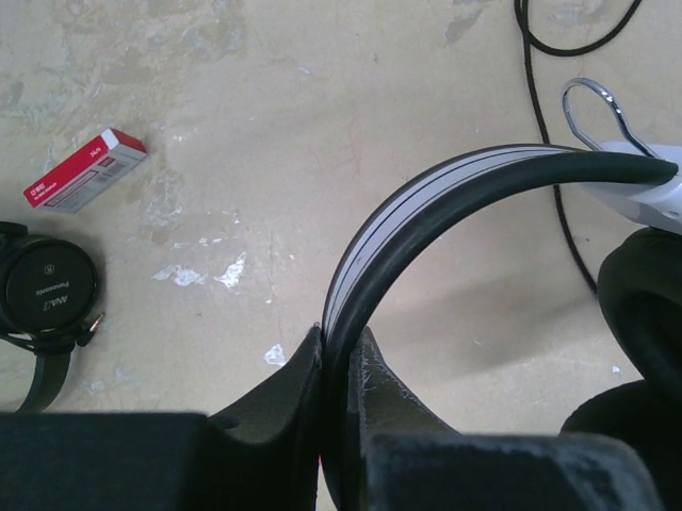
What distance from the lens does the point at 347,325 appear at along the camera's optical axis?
0.372 feet

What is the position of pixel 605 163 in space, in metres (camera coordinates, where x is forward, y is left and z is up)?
(0.111, -0.067, 0.023)

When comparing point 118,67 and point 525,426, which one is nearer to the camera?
point 525,426

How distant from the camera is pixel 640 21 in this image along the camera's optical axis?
31.5 cm

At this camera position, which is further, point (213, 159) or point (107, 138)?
point (213, 159)

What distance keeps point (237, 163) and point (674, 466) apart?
31.3cm

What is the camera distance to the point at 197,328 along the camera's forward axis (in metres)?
0.356

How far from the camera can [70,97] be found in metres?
0.360

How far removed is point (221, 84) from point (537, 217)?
25.5 centimetres

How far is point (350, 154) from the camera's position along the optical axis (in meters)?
0.340

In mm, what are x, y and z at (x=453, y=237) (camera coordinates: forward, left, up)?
(334, -83, 13)

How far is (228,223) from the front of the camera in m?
0.351

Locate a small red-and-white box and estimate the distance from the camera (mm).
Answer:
(85,168), 320 mm

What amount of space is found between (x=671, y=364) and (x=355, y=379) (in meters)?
0.135

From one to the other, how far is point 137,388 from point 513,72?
369 millimetres

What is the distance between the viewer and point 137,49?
353 millimetres

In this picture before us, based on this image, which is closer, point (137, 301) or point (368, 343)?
point (368, 343)

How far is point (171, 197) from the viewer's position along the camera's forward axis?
1.163 feet
